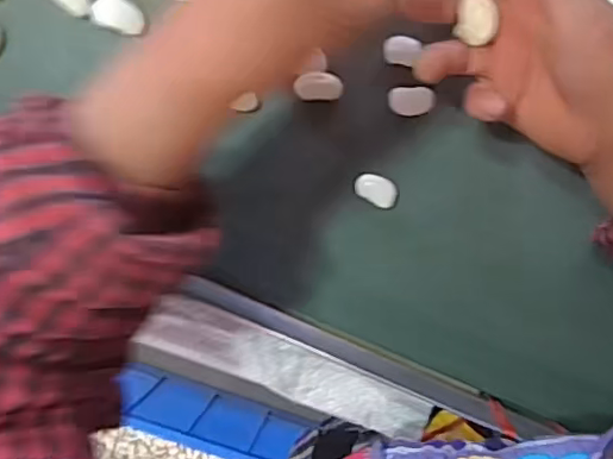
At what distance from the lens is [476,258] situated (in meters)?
0.402

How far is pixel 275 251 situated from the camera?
15.85 inches

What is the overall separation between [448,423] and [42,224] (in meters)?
0.242

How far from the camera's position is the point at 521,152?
0.383m

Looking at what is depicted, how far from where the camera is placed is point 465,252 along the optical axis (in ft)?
1.318

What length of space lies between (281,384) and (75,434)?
12.5 cm

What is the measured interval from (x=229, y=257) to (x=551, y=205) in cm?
19.3

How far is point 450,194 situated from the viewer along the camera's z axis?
0.394m

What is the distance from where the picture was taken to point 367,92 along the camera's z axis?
0.389 m

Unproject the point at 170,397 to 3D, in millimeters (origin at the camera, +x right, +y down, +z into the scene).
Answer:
(-221, 289, 1200)

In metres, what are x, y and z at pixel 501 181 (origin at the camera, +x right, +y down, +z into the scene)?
(0.118, -0.029, 0.391)

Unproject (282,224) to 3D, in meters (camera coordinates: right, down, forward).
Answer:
(-0.011, -0.003, 0.402)

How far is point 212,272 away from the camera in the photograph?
40.0 centimetres

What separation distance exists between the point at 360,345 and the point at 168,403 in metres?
0.866

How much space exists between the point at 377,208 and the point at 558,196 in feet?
0.357

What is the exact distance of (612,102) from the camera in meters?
0.303

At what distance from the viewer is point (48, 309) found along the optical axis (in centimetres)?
27.2
